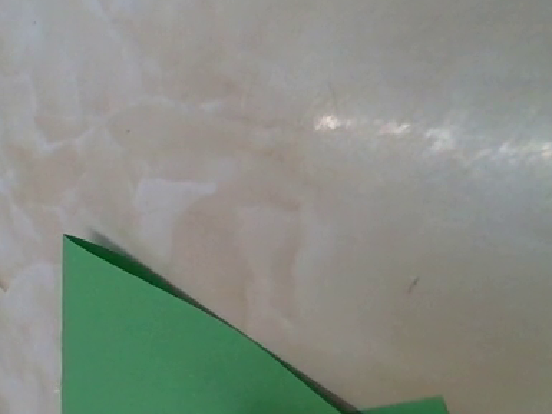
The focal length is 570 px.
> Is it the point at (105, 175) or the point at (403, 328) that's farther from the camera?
the point at (105, 175)
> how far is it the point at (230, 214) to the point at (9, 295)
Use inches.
3.8 inches
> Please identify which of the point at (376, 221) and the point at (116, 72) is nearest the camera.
the point at (376, 221)
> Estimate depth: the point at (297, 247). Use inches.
3.1 inches
